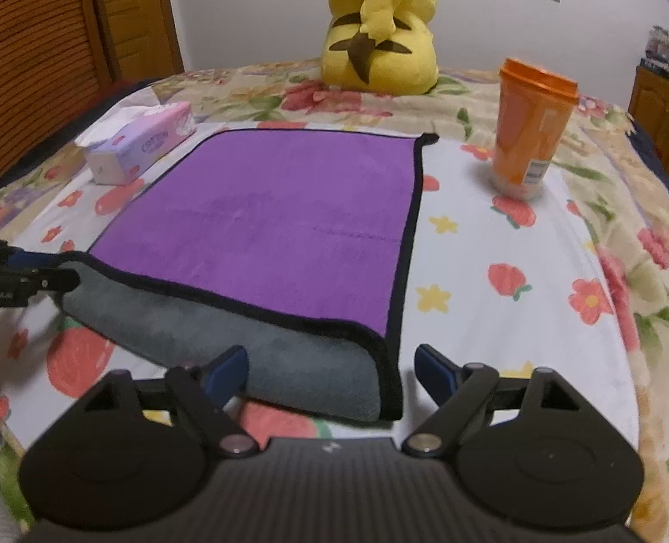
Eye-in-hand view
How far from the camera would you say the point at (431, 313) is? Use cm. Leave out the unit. 19.8
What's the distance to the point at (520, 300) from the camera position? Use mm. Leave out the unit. 200
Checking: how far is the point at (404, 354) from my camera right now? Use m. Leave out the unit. 0.179
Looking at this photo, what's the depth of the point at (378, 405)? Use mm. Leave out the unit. 136
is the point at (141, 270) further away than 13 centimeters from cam Yes
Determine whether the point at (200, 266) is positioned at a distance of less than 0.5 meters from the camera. Yes
